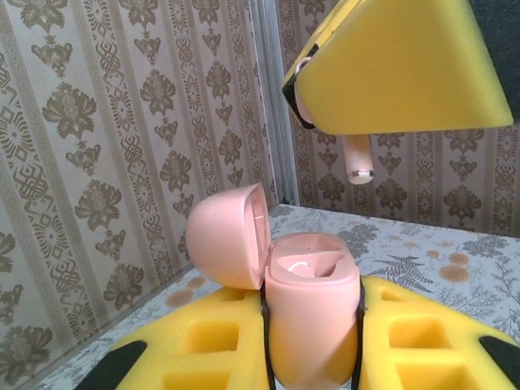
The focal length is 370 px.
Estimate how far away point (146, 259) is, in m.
0.597
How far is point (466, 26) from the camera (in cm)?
6.2
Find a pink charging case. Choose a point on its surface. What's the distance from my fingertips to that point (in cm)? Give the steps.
Where the fingertips would meet: pixel (312, 298), depth ≈ 9.4 cm
Pink charging case: pixel (308, 270), depth ≈ 8.2 cm
Ahead = object depth - fingertip depth = 8.2 - 9.4 = -1.2 cm
Right of the fingertips ≈ -0.1 cm
Down from the fingertips ≈ -1.0 cm
Total distance = √(ahead² + right² + down²) = √((-1.2)² + (-0.1)² + (-1.0)²) = 1.6 cm
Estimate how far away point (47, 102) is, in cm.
45.9
